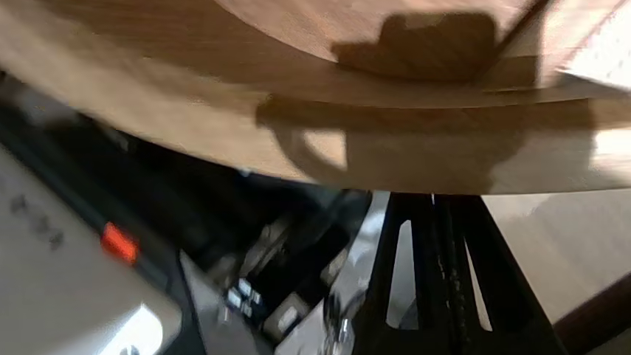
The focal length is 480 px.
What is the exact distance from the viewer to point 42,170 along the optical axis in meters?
0.301

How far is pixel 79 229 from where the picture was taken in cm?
28.2

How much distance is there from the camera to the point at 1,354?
0.635 ft

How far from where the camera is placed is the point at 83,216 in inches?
11.48

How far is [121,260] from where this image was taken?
0.283 metres

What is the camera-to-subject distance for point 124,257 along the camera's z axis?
28.6cm

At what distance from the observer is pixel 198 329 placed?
0.270 meters

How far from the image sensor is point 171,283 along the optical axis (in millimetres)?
293
